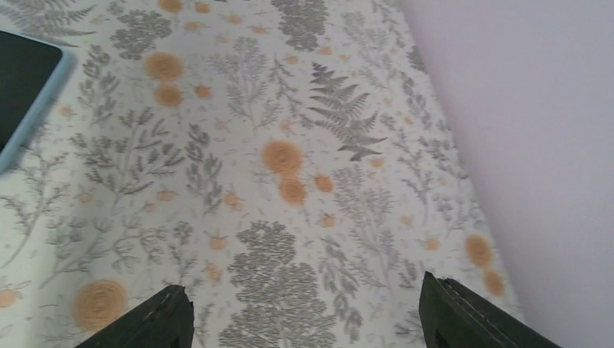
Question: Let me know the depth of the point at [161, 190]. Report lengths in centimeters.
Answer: 33 cm

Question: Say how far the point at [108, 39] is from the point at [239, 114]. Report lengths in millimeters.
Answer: 170 mm

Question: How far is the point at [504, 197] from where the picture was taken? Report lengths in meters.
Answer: 0.43 m

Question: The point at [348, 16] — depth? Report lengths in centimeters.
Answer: 54 cm

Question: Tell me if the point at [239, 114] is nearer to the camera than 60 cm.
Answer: yes

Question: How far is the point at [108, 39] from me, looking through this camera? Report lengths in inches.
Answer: 15 in

